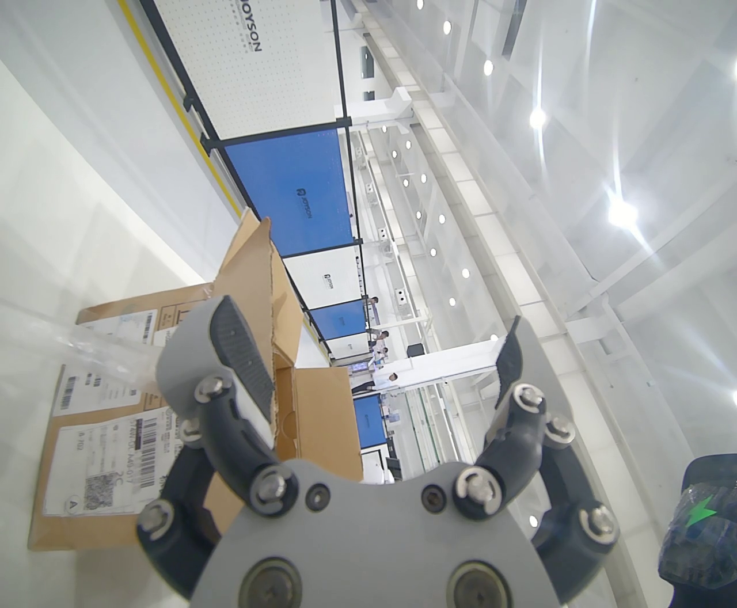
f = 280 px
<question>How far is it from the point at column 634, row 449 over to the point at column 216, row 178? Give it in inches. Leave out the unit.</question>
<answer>261</answer>
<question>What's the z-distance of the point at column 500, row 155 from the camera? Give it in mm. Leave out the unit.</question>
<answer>5396</answer>
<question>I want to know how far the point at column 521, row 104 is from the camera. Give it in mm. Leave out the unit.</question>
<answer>4830</answer>
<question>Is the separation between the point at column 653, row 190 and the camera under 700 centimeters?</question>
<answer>yes</answer>
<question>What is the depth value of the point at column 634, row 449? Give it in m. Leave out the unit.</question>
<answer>4.02</answer>
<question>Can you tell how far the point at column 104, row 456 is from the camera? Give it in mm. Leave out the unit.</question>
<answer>220</answer>
